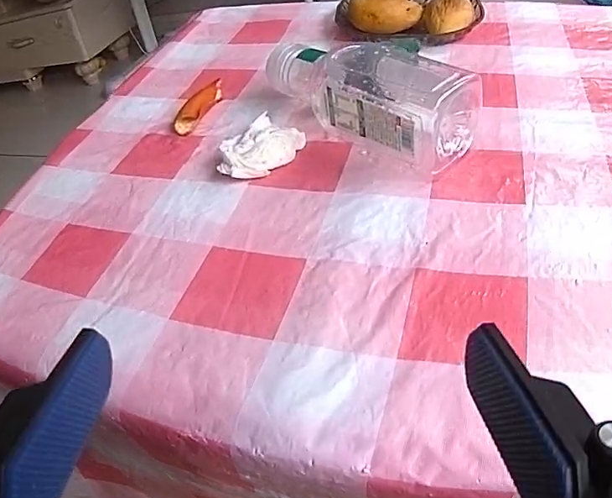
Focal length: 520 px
Q1. Which one is farther, camera-wise: the orange peel near (199,108) or the desk near (373,275)?
A1. Looks like the orange peel.

Q2. In this picture, how far from the camera is the crumpled white tissue near (260,149)?
A2. The crumpled white tissue near (260,149) sits about 12.6 inches away.

Q3. Tell me the distance from the camera to pixel (567,97).
A3. Roughly 13.2 inches from the viewpoint.

Q4. Tell me which of pixel (350,449) and pixel (75,409) sits nearer to the lens.
A4. Pixel (75,409) sits closer.

Q5. Tell me the distance from the viewpoint to pixel (299,324).
A5. It's roughly 9.3 inches from the lens.

Q6. Which is nearest the camera out of pixel (457,102) and pixel (240,327)?
A6. Pixel (240,327) is nearer.

Q7. Can you measure the crumpled white tissue near (260,149) to the orange peel near (199,108)?
A7. I get 3.7 inches.

Q8. Distance of pixel (468,25) from camera < 31 inches?
A8. yes

